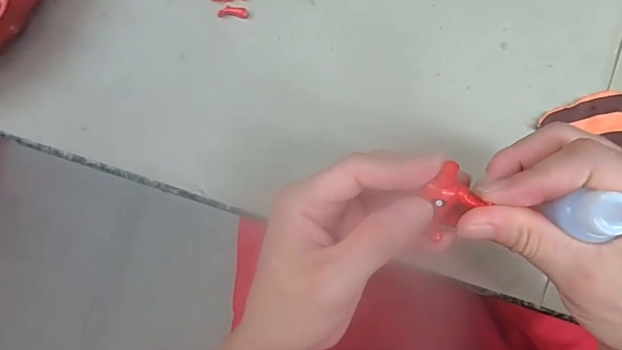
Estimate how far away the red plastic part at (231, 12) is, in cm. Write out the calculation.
Opposite edges: (218, 10), (250, 13)
Physical size ~ 2.4 cm
Size in the image = sqrt((250 - 218)**2 + (13 - 10)**2) = 32 px
Focal length ~ 430 px
Distance = focal length * physical size / size in the image = 430 * 2.4 / 32 = 32.2 cm
